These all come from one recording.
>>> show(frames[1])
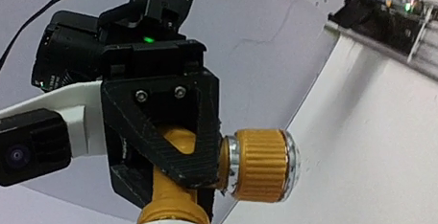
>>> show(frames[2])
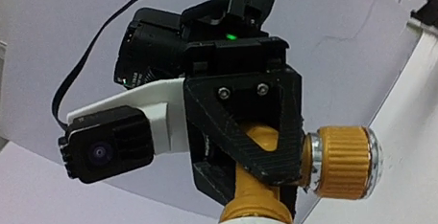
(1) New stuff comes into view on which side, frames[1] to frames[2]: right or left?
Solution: Left.
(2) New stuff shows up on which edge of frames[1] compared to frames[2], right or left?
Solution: Right.
